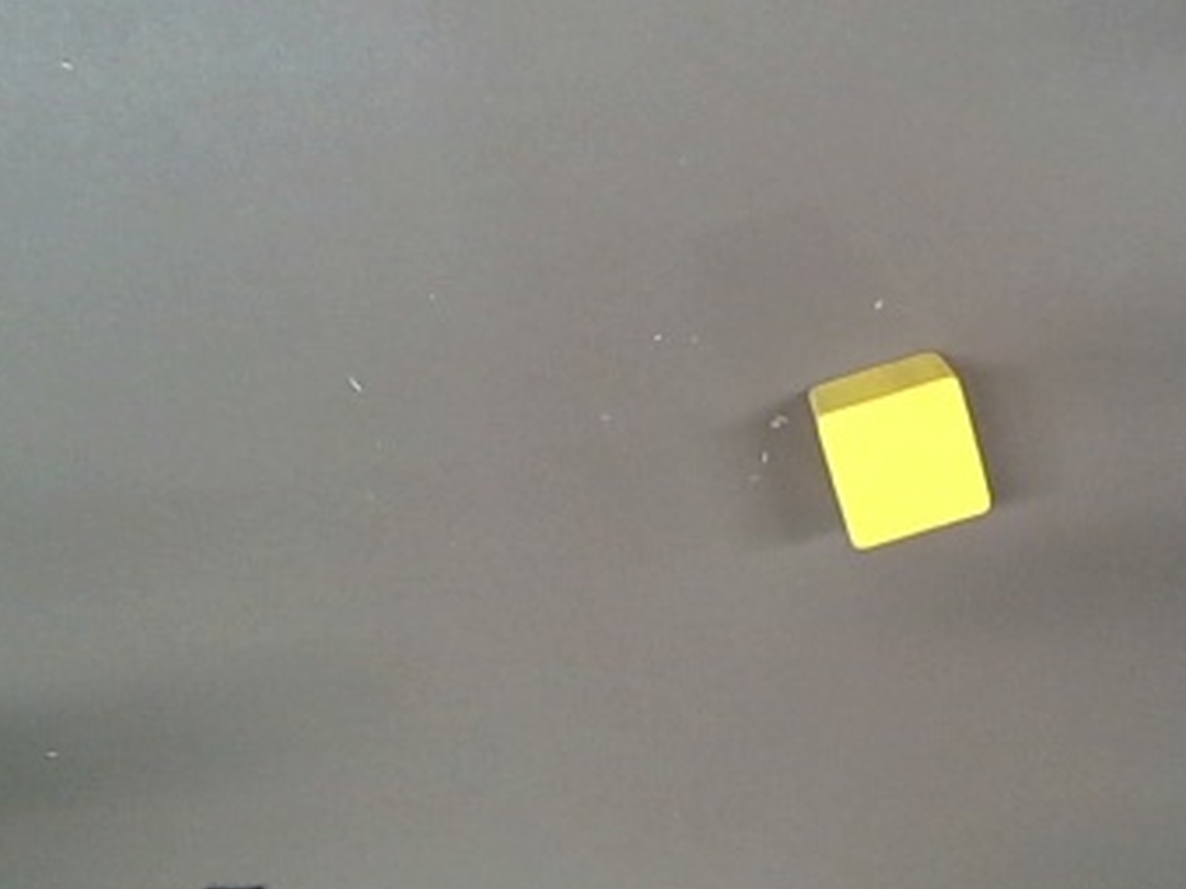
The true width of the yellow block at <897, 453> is 5.1 cm.
